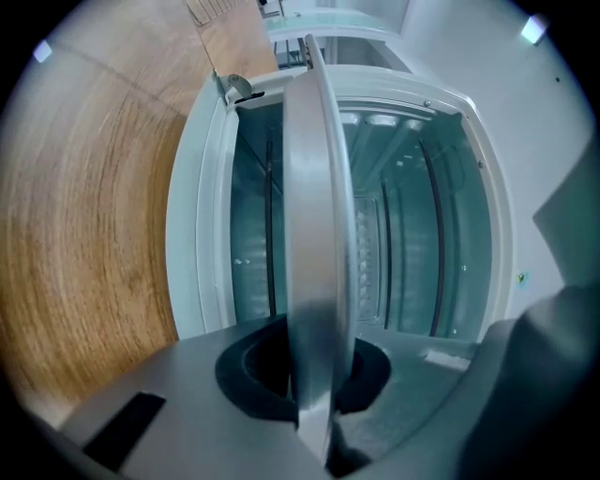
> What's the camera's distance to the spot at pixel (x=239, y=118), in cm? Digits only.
9.7
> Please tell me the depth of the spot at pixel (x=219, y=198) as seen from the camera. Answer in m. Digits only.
0.083
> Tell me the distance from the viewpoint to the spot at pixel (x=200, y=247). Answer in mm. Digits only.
67
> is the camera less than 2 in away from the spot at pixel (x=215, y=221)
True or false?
False
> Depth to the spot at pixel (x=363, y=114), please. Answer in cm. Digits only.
10.0
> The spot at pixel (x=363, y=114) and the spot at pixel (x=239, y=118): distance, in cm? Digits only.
11.3
